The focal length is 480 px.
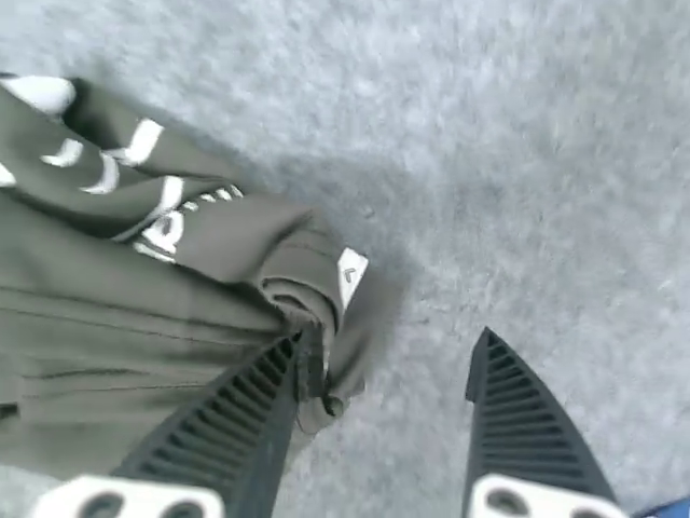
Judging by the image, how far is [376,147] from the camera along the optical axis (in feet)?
0.62

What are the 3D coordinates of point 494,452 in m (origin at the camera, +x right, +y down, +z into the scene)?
(0.025, 0.034, 0.086)

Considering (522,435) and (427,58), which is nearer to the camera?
(522,435)

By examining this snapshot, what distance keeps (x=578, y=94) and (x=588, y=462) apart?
0.15 m

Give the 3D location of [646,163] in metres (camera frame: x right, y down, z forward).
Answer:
(0.119, -0.039, 0.200)

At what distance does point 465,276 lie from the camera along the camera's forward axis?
0.20 meters

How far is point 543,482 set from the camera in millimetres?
79

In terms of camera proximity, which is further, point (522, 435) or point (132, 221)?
point (132, 221)

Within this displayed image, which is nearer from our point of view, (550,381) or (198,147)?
(198,147)

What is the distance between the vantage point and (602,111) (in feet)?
0.63

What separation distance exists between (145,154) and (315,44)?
7.3cm

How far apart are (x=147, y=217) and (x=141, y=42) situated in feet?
0.21

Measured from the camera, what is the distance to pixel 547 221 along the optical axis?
0.665 ft

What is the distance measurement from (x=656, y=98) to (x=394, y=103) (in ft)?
0.35

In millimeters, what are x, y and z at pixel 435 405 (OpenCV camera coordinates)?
(36, 65, 219)

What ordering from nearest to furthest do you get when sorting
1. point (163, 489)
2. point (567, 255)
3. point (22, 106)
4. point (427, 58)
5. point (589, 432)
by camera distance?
point (163, 489)
point (22, 106)
point (427, 58)
point (567, 255)
point (589, 432)

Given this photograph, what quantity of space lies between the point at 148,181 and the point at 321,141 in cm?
6.4

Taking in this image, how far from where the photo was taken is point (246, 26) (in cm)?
17.4

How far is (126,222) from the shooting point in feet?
0.52

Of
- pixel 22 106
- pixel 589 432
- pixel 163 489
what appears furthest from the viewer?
pixel 589 432

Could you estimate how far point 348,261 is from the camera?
167 mm

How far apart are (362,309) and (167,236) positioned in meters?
0.08

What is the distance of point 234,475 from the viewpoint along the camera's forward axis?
0.08 meters
